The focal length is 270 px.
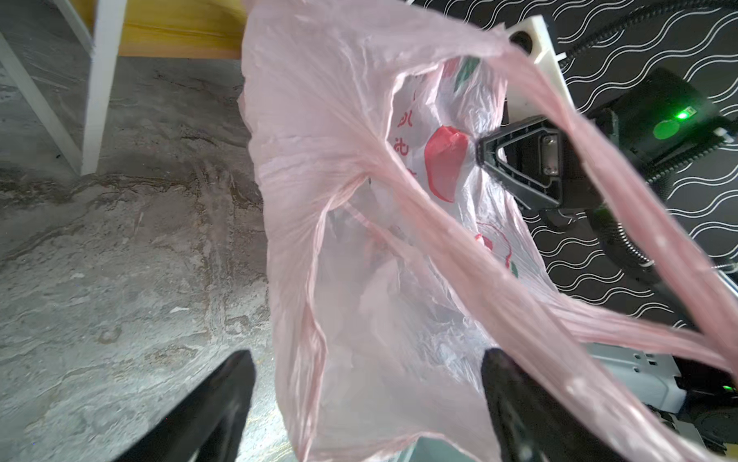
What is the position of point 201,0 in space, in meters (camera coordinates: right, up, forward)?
(-0.135, 0.174, 0.209)

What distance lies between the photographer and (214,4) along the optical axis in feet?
0.712

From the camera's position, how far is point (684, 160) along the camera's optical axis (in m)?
0.226

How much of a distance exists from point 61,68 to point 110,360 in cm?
26.9

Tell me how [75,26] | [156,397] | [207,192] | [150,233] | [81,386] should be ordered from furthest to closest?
[207,192]
[150,233]
[156,397]
[81,386]
[75,26]

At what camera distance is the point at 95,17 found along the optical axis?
13.6 centimetres

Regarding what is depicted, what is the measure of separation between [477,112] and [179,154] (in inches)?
12.96

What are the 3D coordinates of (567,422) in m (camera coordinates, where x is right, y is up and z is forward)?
(0.045, -0.040, 0.065)

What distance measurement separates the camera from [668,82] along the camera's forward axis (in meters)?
0.206

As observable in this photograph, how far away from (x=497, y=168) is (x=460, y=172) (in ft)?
0.080

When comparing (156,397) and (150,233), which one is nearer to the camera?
(156,397)

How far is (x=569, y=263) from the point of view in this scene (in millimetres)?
620

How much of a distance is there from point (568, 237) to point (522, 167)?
517 millimetres

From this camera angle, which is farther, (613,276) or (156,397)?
(613,276)

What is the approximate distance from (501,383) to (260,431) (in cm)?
30.3

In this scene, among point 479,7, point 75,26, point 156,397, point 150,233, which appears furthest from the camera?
point 479,7

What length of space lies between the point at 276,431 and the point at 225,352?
97mm

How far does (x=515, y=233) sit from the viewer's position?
209 mm

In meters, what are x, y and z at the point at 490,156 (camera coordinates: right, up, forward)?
(0.081, 0.047, 0.179)

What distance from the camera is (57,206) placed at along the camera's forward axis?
23.7 cm

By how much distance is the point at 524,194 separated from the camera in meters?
0.196

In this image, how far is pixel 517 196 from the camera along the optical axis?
19.9 centimetres

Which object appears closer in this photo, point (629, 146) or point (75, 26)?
point (75, 26)
